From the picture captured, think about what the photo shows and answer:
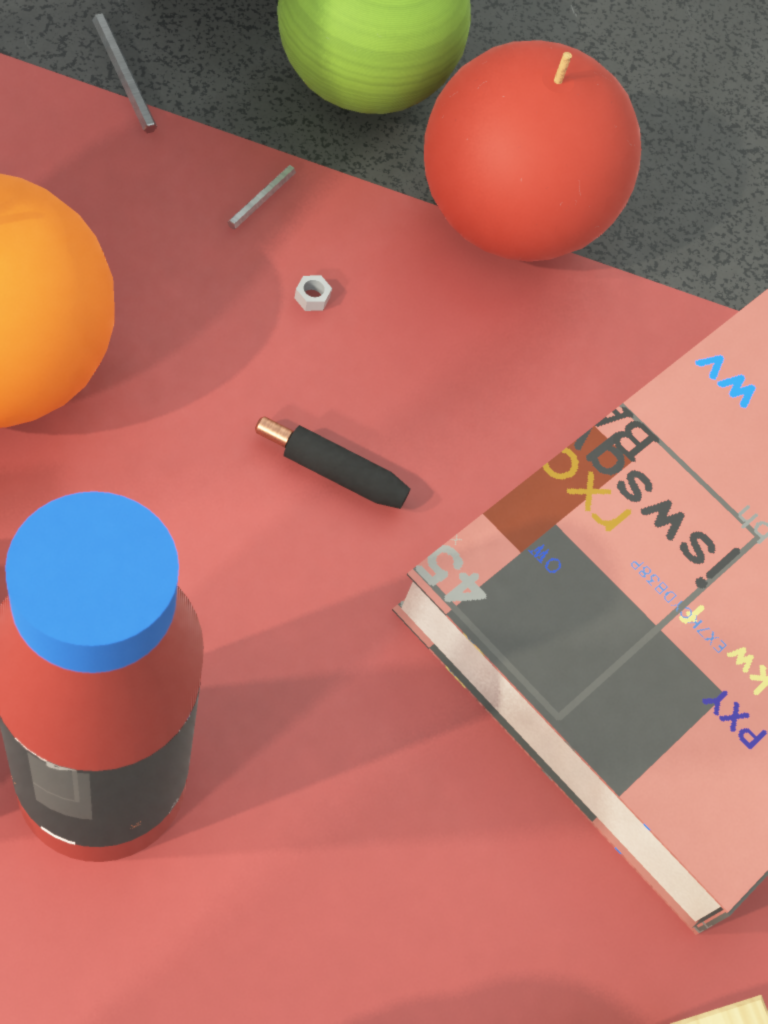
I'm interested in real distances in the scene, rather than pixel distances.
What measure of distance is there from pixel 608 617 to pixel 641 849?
60mm

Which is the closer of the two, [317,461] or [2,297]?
[2,297]

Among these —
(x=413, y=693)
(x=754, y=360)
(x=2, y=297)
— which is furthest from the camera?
(x=754, y=360)

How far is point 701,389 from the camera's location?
1.380 feet

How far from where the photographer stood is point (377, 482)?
406 millimetres

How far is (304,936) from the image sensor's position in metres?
0.355

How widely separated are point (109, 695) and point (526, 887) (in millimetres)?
149

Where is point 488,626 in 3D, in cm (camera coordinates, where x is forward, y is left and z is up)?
(37.4, -2.7, -3.0)

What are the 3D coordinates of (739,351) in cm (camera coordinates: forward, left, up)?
(42.9, -10.6, 4.8)

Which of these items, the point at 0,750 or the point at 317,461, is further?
the point at 317,461

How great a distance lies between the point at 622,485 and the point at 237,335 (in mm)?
124

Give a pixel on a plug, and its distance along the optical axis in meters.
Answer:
(336, 463), 0.407 meters

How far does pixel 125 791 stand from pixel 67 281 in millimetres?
135

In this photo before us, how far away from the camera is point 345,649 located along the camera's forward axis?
392 mm

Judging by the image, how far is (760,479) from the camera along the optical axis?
40.9cm

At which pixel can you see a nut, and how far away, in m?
(313, 285), 0.443 m

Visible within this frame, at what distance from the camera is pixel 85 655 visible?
0.251 m

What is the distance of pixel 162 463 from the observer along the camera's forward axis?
409 mm

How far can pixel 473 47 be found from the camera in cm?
50.4
